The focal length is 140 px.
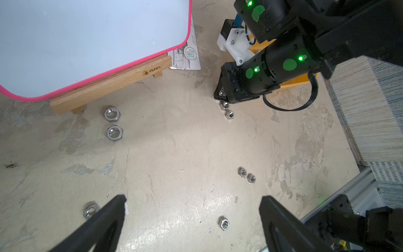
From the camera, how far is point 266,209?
0.090 meters

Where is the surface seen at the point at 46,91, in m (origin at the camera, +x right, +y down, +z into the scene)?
(-0.194, -0.038, 0.182)

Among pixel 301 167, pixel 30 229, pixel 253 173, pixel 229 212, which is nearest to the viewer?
pixel 30 229

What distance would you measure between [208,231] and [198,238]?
0.076 ft

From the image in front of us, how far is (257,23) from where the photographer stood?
0.538 feet

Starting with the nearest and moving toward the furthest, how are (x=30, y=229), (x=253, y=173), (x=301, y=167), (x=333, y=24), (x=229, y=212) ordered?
(x=333, y=24) < (x=30, y=229) < (x=229, y=212) < (x=253, y=173) < (x=301, y=167)

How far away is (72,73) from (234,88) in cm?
23.9

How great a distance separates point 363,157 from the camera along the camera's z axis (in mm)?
520

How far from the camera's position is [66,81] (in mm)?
190

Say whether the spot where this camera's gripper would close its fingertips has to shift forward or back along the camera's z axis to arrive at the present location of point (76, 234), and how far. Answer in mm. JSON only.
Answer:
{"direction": "back", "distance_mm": 32}

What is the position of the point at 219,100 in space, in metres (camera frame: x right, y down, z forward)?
(0.053, -0.049, 0.326)

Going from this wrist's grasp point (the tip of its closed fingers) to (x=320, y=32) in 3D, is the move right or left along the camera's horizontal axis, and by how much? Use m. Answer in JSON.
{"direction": "right", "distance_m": 0.123}

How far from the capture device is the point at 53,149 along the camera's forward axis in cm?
21.9

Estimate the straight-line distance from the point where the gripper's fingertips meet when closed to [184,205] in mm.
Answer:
197

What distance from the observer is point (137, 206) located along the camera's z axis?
24.1 centimetres

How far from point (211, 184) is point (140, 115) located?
0.634ft

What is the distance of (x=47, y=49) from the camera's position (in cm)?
15.9

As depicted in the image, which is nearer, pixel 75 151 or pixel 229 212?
pixel 75 151

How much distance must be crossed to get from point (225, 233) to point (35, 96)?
369 millimetres

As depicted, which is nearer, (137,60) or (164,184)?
(137,60)

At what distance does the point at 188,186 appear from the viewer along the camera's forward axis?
10.86 inches

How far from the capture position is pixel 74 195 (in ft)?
0.706

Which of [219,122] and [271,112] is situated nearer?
[219,122]

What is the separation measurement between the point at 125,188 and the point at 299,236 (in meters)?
0.249

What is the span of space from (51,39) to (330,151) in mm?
689

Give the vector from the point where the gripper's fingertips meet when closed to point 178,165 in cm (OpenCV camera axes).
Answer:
(-3.5, 2.9, 18.3)

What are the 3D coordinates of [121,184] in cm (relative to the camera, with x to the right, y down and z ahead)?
(-12.7, 9.8, 23.9)
